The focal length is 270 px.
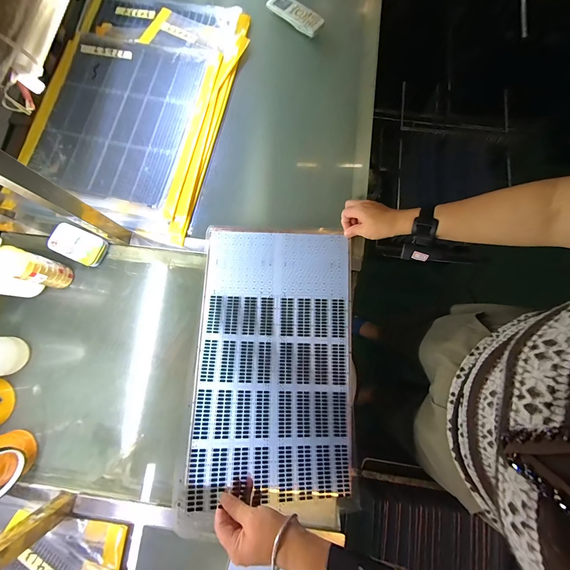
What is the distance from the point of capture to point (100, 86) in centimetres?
61.7

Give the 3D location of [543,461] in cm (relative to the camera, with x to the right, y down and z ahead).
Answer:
(17.8, 12.2, 18.4)

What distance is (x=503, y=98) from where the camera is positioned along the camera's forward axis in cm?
119.5

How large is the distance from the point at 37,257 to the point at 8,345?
0.17 m

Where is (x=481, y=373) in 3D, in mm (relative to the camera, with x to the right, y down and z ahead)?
(246, 110, 334)

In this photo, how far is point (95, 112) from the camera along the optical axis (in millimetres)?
603

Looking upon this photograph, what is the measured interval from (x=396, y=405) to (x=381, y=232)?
2.129ft

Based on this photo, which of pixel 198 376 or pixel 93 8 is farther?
pixel 93 8

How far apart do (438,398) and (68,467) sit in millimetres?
665

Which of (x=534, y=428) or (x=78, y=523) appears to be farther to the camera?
(x=78, y=523)

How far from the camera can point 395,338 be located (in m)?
1.00

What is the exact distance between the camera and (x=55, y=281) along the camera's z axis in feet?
1.72

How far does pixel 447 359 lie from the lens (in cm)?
43.4

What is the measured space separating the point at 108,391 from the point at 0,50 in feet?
1.70

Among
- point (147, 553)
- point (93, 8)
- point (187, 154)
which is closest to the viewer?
point (147, 553)

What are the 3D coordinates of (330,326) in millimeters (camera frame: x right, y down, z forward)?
(88, 81, 522)

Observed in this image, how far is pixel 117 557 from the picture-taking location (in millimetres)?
442

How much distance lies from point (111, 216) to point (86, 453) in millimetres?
469

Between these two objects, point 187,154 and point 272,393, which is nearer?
point 272,393

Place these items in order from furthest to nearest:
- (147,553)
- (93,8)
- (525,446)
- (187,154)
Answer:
(93,8), (187,154), (147,553), (525,446)

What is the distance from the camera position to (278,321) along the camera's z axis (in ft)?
1.72

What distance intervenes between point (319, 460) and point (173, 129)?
2.403 feet

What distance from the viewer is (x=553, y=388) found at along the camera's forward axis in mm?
193
